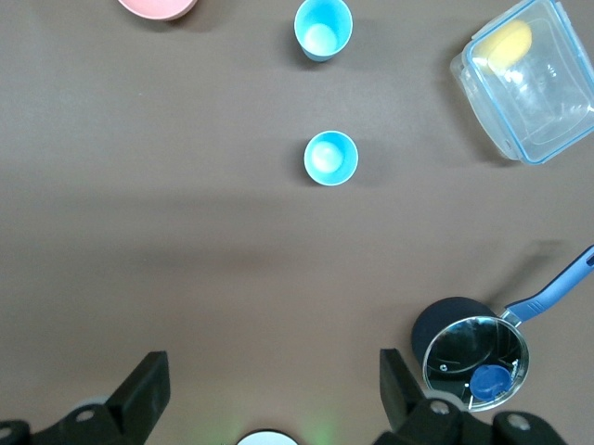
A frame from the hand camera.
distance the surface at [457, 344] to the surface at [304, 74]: 19.7 in
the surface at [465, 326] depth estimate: 22.3 in
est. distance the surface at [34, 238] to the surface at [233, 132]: 15.6 in
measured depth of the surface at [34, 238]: 24.4 in
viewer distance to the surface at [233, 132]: 22.7 in
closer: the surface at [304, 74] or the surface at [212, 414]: the surface at [304, 74]
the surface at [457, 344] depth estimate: 23.1 in
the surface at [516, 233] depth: 23.9 in
